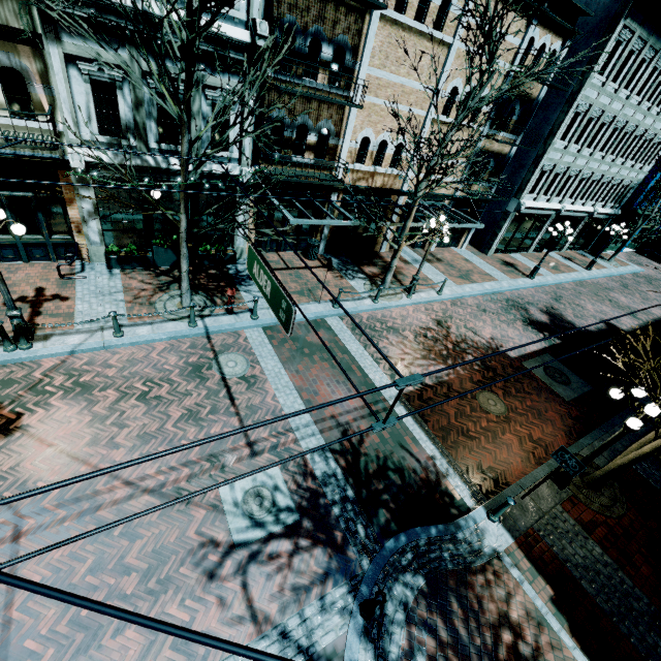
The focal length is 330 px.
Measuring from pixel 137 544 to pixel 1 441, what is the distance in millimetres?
3691

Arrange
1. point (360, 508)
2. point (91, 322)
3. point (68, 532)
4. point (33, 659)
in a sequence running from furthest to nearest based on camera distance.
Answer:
1. point (91, 322)
2. point (360, 508)
3. point (68, 532)
4. point (33, 659)

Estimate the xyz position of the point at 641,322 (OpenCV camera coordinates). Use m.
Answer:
(18.62, -0.46, 19.77)

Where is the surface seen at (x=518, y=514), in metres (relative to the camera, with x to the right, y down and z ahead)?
(4.54, 4.44, 7.95)

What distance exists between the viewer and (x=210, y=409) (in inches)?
331

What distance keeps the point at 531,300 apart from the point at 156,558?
2004 cm

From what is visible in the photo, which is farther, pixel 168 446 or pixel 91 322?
pixel 91 322

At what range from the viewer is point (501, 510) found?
24.4ft

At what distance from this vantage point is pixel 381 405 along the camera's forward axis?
984 centimetres

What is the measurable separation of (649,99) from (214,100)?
2615cm

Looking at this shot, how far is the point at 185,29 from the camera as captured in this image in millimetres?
6059

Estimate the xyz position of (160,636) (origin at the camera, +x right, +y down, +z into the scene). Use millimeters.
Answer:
(-2625, 4731, 5105)

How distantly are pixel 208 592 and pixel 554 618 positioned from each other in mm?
6574

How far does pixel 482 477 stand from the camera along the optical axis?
8.71 m

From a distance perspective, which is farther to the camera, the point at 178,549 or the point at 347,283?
the point at 347,283

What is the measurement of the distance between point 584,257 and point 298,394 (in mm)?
29912

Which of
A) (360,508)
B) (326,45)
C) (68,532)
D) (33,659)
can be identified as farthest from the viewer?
(326,45)

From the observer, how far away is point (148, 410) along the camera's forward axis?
7996mm

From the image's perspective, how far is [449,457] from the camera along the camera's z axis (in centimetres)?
896

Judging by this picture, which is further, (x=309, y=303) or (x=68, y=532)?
(x=309, y=303)

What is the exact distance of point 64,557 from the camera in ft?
18.3

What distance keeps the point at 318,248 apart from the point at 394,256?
3.69 meters

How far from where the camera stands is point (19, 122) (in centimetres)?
898
